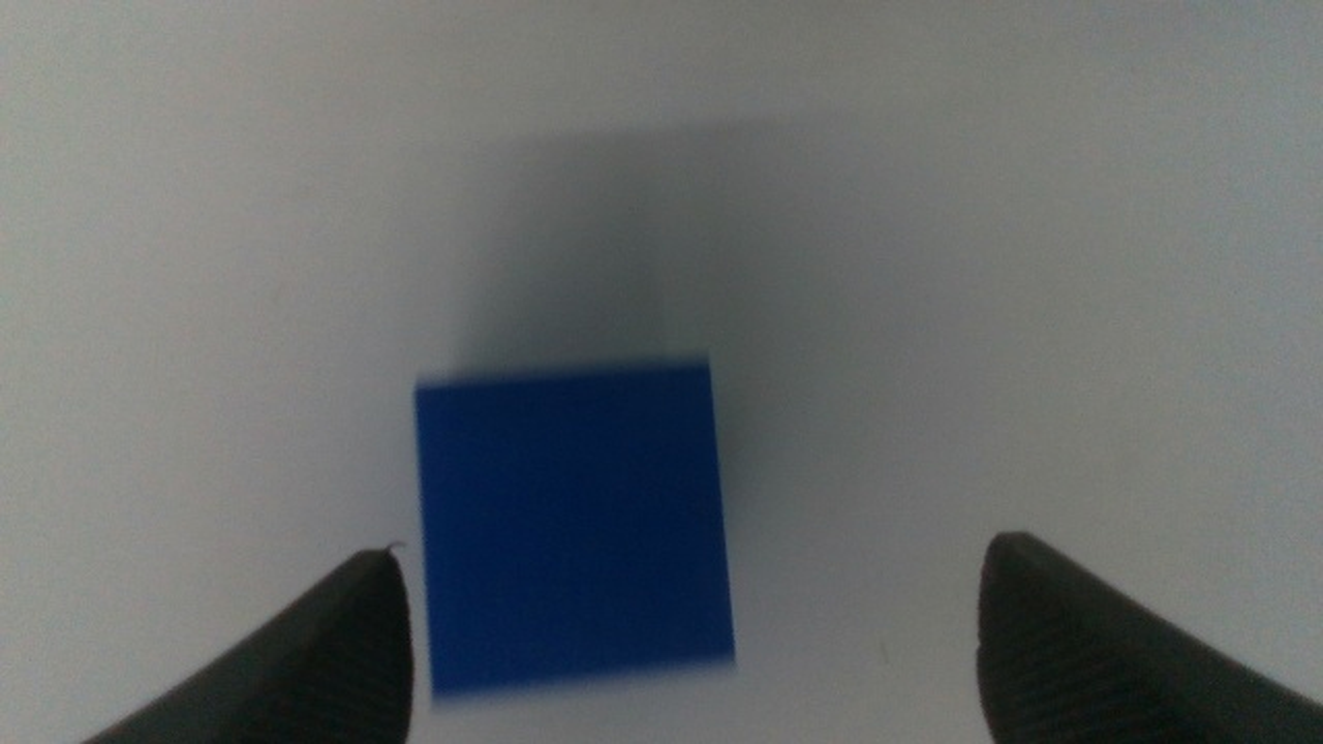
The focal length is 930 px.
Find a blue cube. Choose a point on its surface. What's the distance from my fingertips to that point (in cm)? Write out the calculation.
Where the fingertips would meet: at (701, 601), depth ≈ 11.9 cm
Blue cube: at (575, 517), depth ≈ 15.8 cm
Forward = object depth − fingertip depth = 15.8 − 11.9 = 3.9 cm
Right of the fingertips ≈ -2.0 cm
Down from the fingertips ≈ -0.5 cm
Distance = √(forward² + right² + down²) = √(3.9² + (-2.0)² + (-0.5)²) = 4.4 cm
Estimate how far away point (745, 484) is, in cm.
21.6
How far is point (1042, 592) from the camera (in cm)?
9.9
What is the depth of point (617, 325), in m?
0.21
